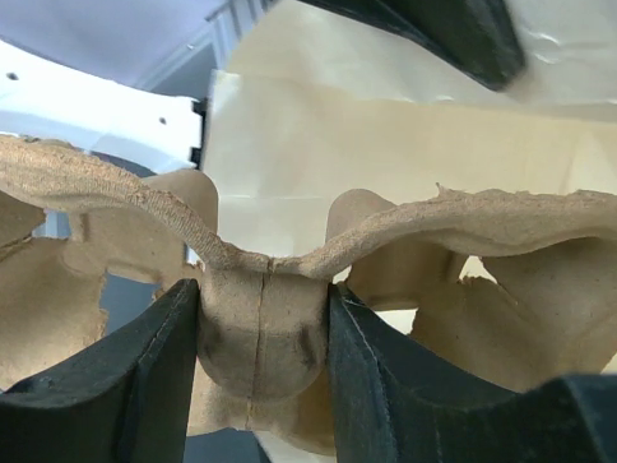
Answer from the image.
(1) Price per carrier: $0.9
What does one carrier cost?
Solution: $0.9
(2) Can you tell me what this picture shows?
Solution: A black gripper is holding a brown molded-pulp carrier up close, with a pale surface and some blurry dark and white things behind it.
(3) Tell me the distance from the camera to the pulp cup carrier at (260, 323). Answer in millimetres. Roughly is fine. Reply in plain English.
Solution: The distance from the camera to the pulp cup carrier at (260, 323) is 128 mm.
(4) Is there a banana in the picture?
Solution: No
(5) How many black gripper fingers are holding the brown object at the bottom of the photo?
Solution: Two
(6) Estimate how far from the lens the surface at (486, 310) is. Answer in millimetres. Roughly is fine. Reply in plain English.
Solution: The surface at (486, 310) sits 156 mm from the camera.
